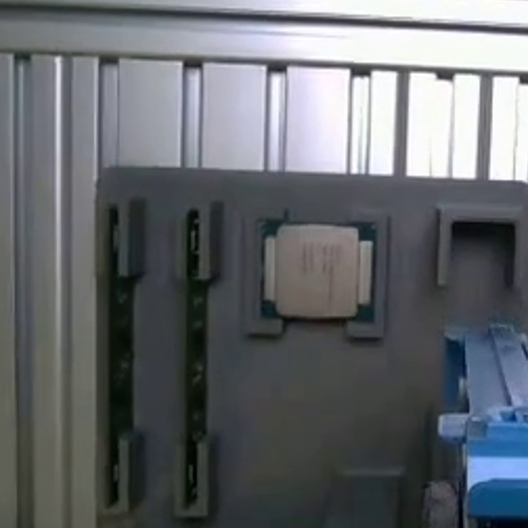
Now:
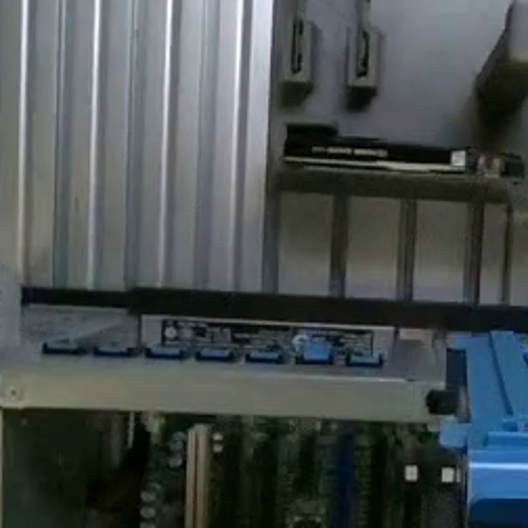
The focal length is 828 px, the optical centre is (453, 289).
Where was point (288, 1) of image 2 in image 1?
[106, 406]
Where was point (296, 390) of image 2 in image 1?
out of view
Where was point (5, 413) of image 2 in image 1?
out of view
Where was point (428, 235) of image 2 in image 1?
out of view
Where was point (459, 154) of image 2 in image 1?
out of view
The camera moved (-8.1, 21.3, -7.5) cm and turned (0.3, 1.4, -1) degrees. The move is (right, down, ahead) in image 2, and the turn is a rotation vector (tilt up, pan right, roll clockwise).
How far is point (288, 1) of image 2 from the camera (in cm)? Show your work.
In image 1: (106, 406)
Lens distortion: small
Corrected for the turn = (106, 406) rotated by (-0.3, -1.4, 1) degrees = (80, 405)
Parallax in y = 405 - 1 = 404 px
Pixels from centre = 405 - 289 = 116 px
Depth = (focal length * move down - pixels from centre * move ahead) / parallax = (828 * 21.3 - 116 * (-7.5)) / 404 = (17636.4 - (-870)) / 404 = 18506.4 / 404 = 45.8 cm
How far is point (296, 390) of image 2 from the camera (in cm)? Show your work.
In image 1: out of view, so can't triangulate
Estimated depth ≈ 31.9 cm
